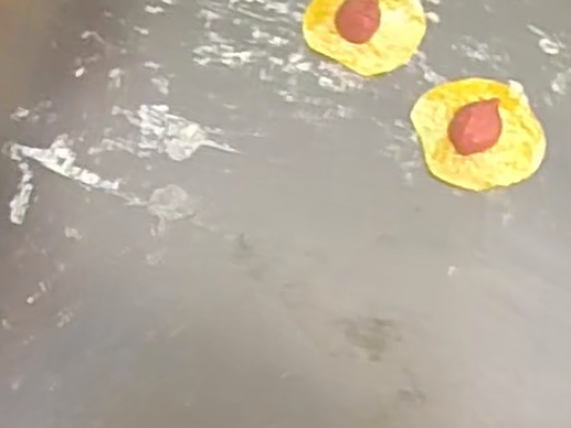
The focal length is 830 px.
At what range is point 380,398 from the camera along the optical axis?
502 mm

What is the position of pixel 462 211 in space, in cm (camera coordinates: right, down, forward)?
(11.5, -0.2, 55.7)

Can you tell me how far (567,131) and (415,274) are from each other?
0.492 feet

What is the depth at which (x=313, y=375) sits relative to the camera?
0.504m

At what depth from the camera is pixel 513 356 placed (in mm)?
517

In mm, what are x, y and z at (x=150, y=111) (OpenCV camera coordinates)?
(-95, -72, 576)

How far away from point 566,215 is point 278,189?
0.612 ft

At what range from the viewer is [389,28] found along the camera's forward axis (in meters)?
0.612

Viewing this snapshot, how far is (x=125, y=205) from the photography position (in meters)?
0.546

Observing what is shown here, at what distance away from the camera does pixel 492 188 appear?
0.565 m

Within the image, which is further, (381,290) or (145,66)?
(145,66)

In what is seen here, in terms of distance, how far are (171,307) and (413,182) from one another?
0.181m

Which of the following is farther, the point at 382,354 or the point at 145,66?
the point at 145,66

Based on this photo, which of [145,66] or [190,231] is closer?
[190,231]

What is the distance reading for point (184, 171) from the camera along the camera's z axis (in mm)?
558

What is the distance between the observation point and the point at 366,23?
598 mm

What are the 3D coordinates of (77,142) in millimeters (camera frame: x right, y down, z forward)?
(-144, -49, 563)

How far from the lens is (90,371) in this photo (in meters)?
0.502

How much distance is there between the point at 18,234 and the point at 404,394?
0.264 m

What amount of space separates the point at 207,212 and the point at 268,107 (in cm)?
9.2

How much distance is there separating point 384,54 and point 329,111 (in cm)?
6.4
